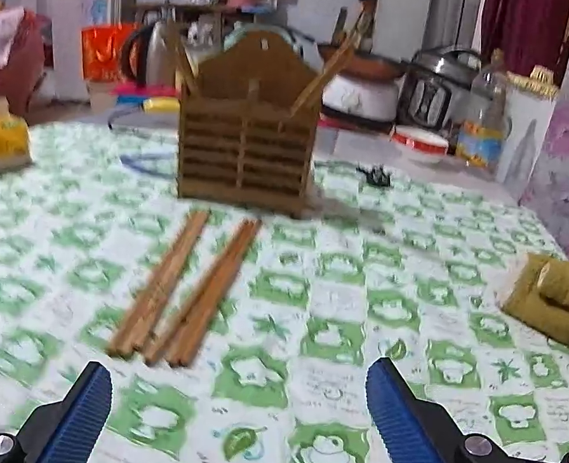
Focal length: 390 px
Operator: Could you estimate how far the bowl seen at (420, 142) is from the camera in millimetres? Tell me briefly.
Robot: I'd estimate 752mm.
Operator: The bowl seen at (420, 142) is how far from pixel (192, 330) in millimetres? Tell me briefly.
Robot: Around 661mm, point to point.
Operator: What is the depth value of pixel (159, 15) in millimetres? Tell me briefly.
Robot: Pixel (159, 15) sits about 2164mm away.
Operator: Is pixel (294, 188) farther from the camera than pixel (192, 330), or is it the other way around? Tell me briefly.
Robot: Pixel (294, 188) is farther.
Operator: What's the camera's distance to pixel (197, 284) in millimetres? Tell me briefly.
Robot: The depth is 286mm.
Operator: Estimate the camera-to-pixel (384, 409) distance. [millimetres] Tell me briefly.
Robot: Roughly 102mm.
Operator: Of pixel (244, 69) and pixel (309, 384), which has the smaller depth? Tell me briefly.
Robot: Pixel (309, 384) is closer to the camera.
